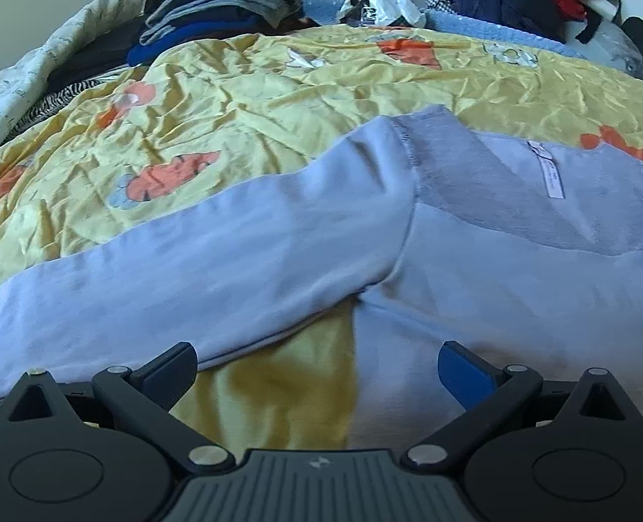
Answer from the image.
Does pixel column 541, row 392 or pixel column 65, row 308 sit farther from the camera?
Pixel column 65, row 308.
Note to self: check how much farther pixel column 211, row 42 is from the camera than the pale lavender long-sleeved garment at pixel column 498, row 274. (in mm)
Approximately 290mm.
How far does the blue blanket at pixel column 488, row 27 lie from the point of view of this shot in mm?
Approximately 608mm.
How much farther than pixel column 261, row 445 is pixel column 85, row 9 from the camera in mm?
Approximately 515mm.
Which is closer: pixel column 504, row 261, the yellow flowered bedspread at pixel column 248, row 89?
Pixel column 504, row 261.
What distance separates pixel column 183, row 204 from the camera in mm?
Approximately 249mm.
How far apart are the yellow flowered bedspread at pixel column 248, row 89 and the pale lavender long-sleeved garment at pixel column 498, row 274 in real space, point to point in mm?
Approximately 317mm.
